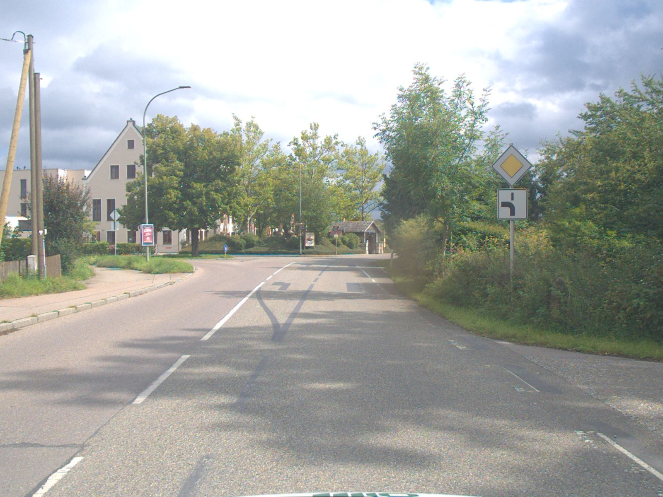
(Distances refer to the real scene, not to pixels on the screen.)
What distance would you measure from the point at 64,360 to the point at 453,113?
1443 cm

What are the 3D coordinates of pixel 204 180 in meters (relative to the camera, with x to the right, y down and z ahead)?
(-10.43, -5.32, 54.77)

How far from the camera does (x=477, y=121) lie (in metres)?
19.8

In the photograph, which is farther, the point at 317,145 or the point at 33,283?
the point at 317,145

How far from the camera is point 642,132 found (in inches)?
931

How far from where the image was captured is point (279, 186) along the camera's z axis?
77.1 meters

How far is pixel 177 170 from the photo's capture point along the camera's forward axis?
5383 cm

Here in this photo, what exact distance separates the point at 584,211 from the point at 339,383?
17436 mm

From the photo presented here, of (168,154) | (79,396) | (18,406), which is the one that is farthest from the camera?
(168,154)

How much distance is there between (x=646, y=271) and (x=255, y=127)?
66.4 m

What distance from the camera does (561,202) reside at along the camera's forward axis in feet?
83.0

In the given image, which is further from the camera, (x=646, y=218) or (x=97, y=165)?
(x=97, y=165)

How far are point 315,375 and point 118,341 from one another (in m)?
4.07

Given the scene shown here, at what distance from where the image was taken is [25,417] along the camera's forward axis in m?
5.94

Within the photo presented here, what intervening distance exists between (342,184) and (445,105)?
59614mm

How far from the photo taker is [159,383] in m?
7.43

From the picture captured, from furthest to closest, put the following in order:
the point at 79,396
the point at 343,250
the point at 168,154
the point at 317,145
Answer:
the point at 317,145 → the point at 343,250 → the point at 168,154 → the point at 79,396

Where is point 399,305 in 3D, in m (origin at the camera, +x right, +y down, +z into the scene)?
(1.78, 1.41, 17.51)

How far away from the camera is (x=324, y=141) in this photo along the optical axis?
7790cm

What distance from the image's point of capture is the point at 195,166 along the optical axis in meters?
56.5

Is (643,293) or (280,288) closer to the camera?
(643,293)

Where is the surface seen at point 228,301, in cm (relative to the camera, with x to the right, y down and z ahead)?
(-282, 138, 1822)

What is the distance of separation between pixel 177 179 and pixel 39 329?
4256 centimetres
